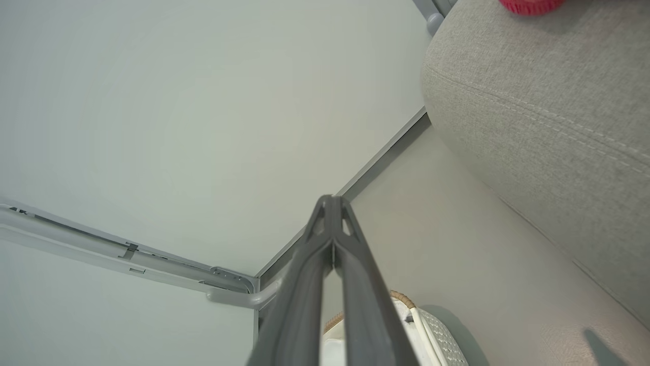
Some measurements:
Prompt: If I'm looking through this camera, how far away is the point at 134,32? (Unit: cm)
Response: Depth: 45.3 centimetres.

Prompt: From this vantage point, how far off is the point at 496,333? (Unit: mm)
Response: Roughly 388 millimetres.

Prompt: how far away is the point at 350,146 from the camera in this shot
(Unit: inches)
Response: Somewhere near 26.8 inches.

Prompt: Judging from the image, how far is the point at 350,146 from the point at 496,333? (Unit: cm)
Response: I'd say 49.2 centimetres.

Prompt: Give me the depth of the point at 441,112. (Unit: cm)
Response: 30.9 centimetres.

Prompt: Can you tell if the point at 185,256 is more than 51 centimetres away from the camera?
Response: Yes

